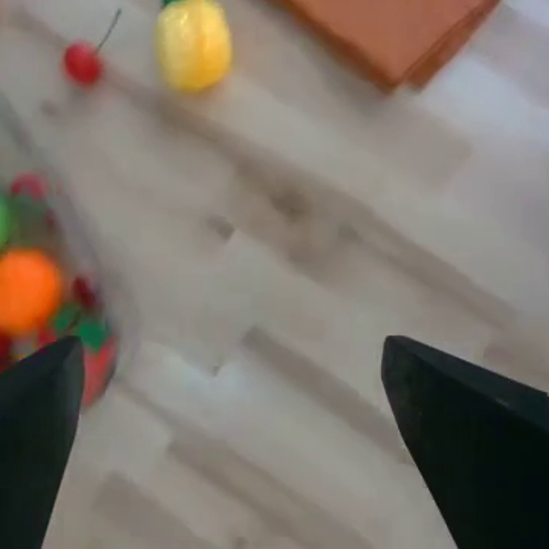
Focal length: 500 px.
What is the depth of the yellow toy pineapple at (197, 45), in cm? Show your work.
Physical size ~ 4.5 cm
Endpoints: (157, 45), (231, 45)
Apparent size = 231 - 157 = 74 px
Depth = focal length * physical size / apparent size = 500 * 4.5 / 74 = 30.4 cm
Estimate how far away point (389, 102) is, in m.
0.33
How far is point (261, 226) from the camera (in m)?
0.33
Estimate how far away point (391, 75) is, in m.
0.30
